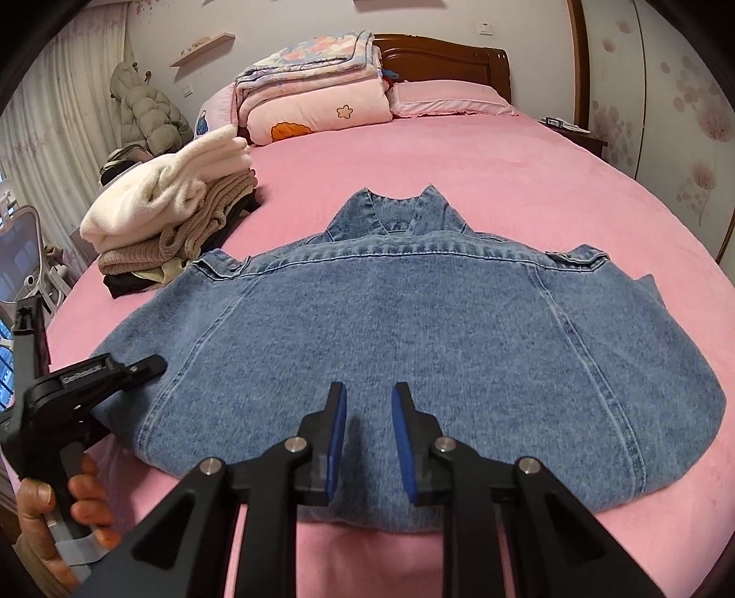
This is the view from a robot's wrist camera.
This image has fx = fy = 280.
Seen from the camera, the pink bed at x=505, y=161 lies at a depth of 510 millimeters.
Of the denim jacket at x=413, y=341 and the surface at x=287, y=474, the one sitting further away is the denim jacket at x=413, y=341.
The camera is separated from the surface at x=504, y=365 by 167 millimeters.
